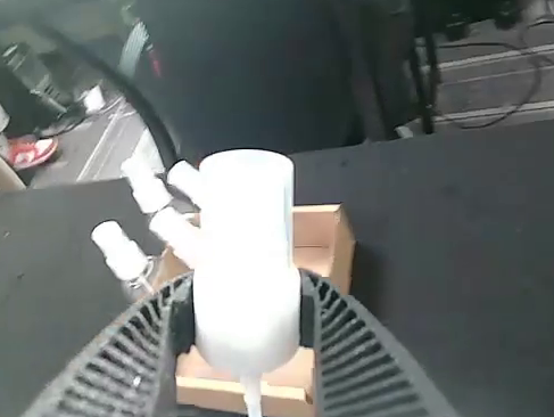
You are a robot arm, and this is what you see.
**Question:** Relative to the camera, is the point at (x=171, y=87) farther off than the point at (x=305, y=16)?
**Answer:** Yep

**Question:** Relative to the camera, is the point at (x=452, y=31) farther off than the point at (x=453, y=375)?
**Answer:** Yep

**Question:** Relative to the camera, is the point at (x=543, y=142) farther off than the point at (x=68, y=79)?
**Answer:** Nope

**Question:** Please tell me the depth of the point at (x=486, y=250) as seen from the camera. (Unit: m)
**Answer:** 0.376 metres

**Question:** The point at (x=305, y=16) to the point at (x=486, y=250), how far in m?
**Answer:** 0.380 metres

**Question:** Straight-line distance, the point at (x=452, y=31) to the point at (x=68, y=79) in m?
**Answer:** 1.542 metres

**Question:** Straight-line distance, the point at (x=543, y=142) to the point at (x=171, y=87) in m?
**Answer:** 0.503 metres

